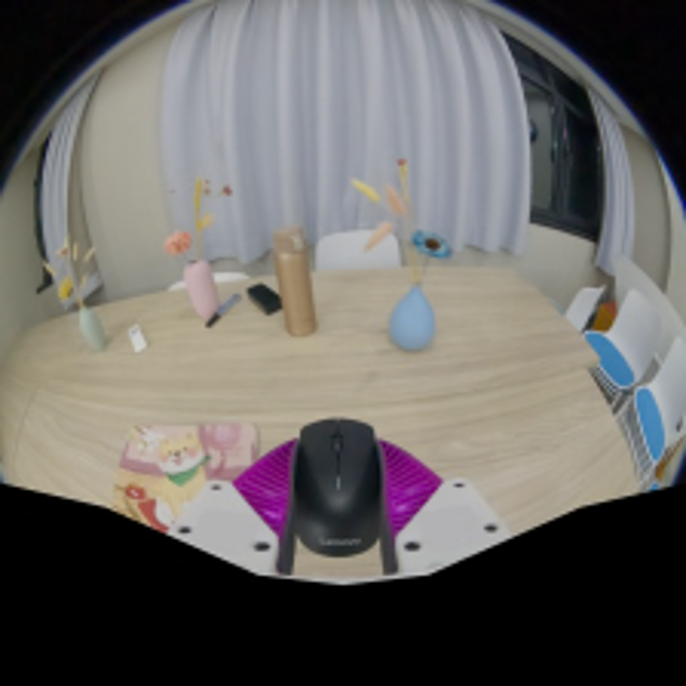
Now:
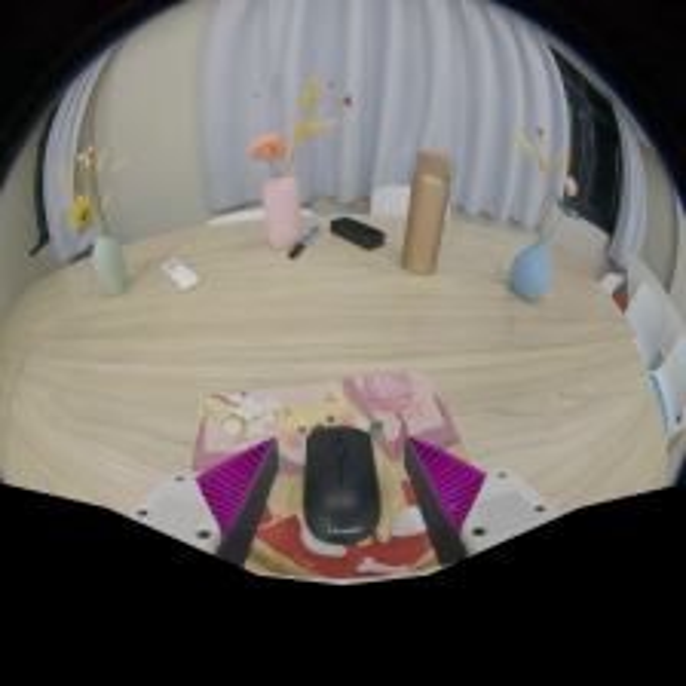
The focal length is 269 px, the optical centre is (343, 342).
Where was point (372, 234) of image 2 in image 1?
[273, 299]
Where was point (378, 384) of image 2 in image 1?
[218, 430]
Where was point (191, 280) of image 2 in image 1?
[142, 345]
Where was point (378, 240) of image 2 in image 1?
[277, 305]
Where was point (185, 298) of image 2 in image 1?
[136, 359]
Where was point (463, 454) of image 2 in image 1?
hidden
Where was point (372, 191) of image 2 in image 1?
[317, 241]
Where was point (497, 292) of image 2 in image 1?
[374, 346]
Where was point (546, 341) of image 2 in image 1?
[409, 395]
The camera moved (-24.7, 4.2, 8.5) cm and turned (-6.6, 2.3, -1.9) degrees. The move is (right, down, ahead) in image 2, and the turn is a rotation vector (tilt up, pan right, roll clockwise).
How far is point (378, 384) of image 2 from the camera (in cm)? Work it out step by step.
In image 1: (218, 430)
Lens distortion: too large to triangulate
Estimated depth ≈ 28.4 cm
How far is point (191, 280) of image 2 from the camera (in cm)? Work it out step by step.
In image 1: (142, 345)
Lens distortion: too large to triangulate
Estimated depth ≈ 41.1 cm
